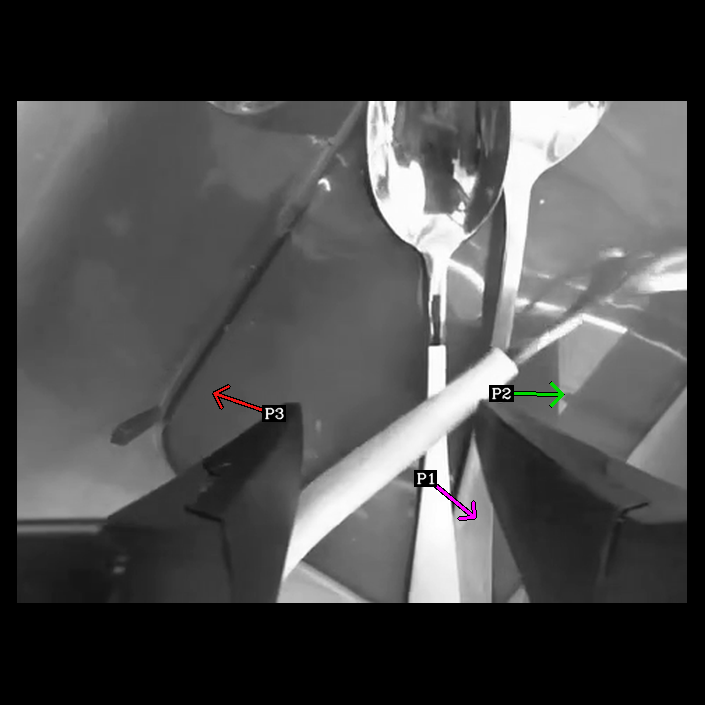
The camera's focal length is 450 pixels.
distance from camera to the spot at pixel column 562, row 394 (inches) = 5.1
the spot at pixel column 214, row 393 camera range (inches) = 5.2
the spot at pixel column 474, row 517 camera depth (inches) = 5.2
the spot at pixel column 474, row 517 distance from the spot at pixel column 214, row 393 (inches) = 3.3
